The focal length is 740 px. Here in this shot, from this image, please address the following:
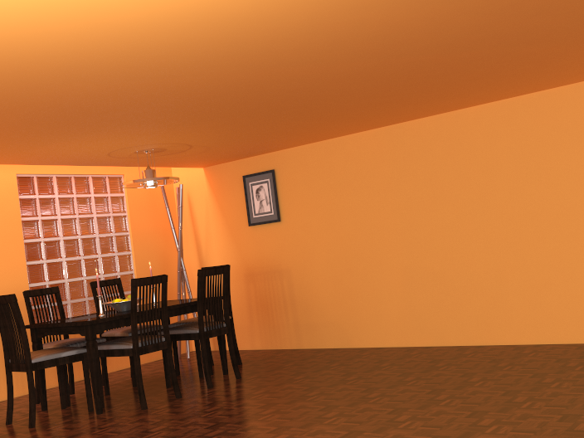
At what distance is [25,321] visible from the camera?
5737 millimetres

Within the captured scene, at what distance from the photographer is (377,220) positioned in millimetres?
5785

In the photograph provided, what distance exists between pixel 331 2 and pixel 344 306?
3.71 metres

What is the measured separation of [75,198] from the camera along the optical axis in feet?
20.5

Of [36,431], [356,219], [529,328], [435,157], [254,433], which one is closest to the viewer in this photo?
[254,433]

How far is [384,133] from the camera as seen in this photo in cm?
571

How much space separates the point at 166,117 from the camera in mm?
4304

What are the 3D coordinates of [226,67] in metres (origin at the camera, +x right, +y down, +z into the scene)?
(-0.30, -0.68, 3.34)

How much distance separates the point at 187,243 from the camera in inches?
279

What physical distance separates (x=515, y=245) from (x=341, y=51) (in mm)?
2440

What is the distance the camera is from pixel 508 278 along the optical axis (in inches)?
203

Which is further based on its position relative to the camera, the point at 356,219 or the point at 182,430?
the point at 356,219

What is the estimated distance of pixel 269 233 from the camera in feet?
21.2

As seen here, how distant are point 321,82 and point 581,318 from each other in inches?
96.5

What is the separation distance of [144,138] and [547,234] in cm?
279

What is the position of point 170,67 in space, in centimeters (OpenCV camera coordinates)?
(-53, -66, 322)

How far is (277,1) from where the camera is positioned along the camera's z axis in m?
2.53

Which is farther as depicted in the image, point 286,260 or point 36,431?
point 286,260

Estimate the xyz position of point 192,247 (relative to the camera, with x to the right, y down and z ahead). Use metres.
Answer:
(-0.95, 0.27, 7.03)

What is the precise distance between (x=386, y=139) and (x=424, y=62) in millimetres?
1997

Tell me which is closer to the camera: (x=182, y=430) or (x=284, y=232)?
(x=182, y=430)

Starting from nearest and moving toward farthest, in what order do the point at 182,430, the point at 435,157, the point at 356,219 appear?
1. the point at 182,430
2. the point at 435,157
3. the point at 356,219

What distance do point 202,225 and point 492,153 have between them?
2.90 meters
